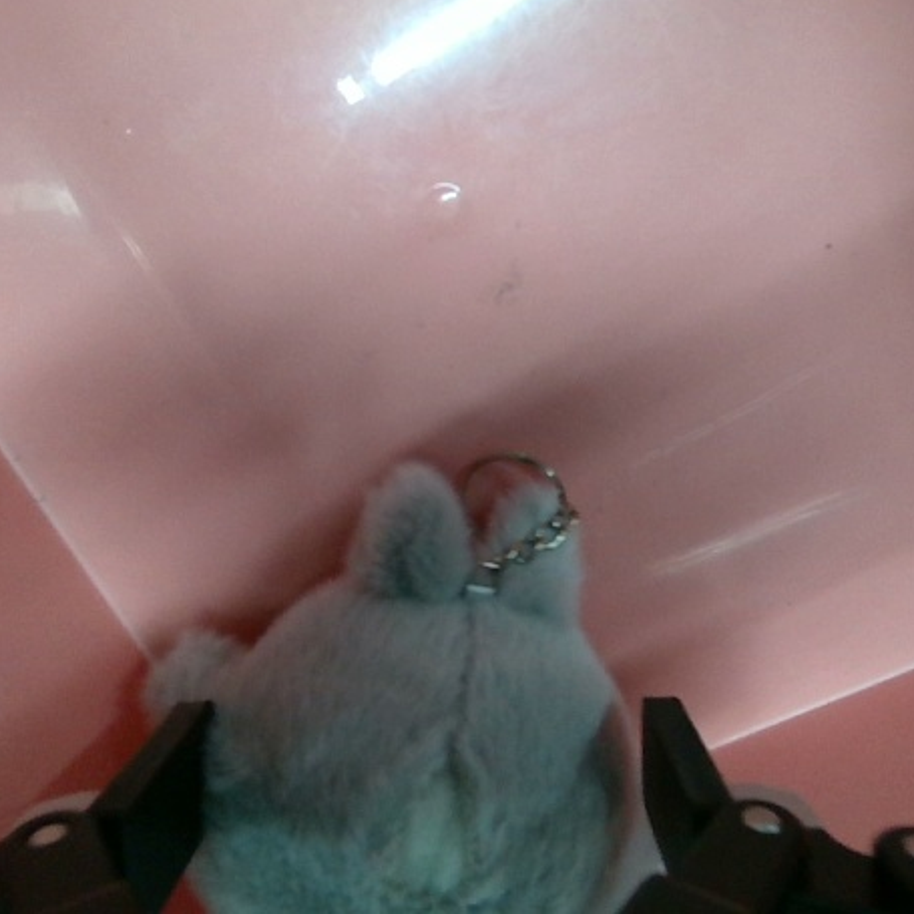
- Is the gripper's aim off the pink bin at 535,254 by no more than 4 cm?
- no
- Estimate the distance between the camera and the pink bin. Measure in centimeters. Reply in plain English.
- Roughly 15.9 cm.
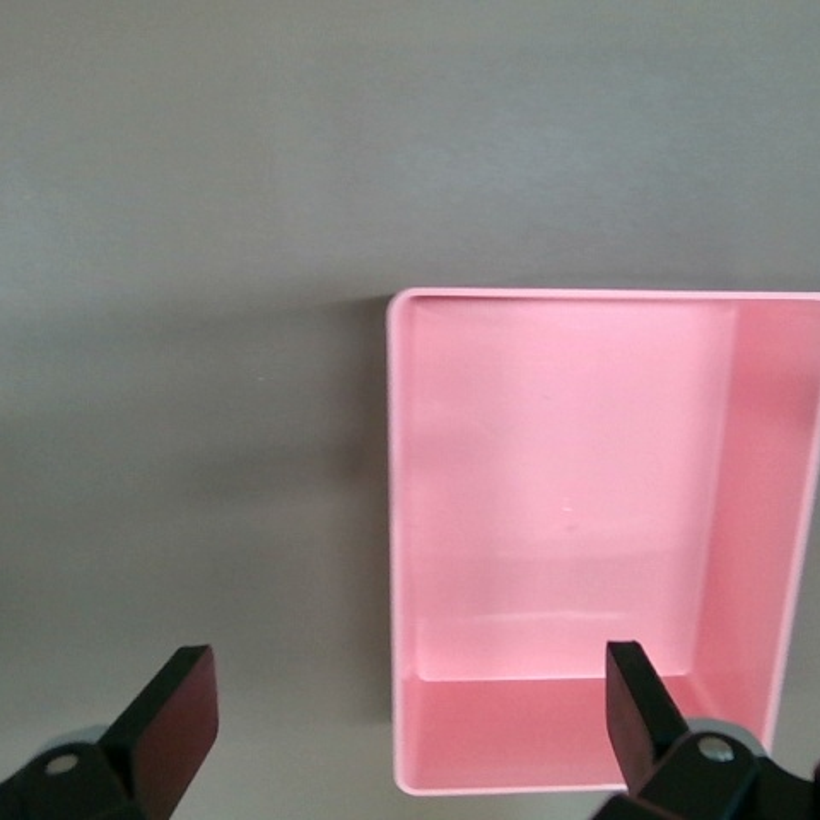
- Estimate the distance between the camera and the pink bin at 776,513. Measure in centimeters. Reply in plain English.
- Roughly 41.0 cm.
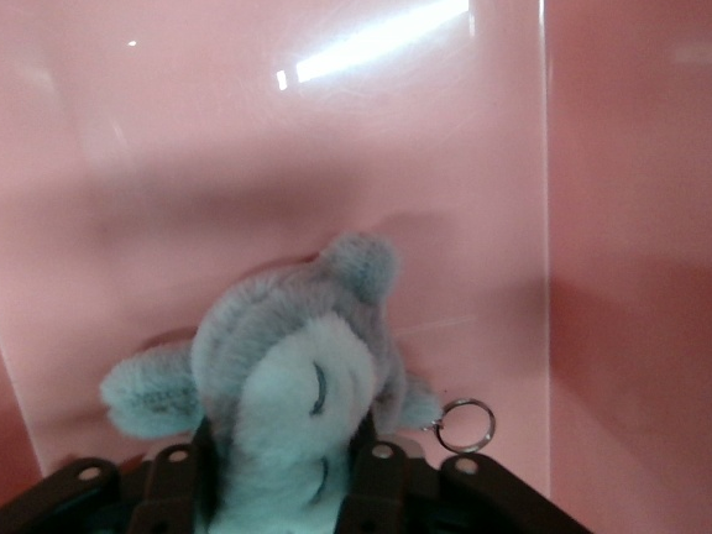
- Estimate the distance between the camera and the grey plush toy at 297,392. Measure in centimeters. Reply in plain English.
- Roughly 12.6 cm.
